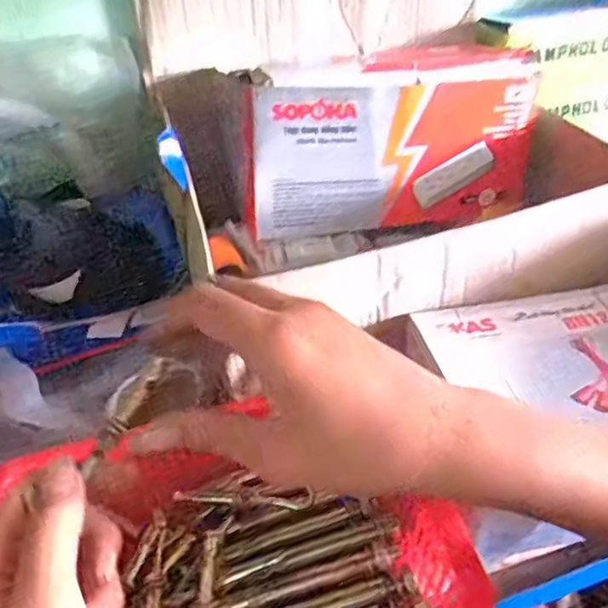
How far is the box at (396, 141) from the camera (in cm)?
56.0
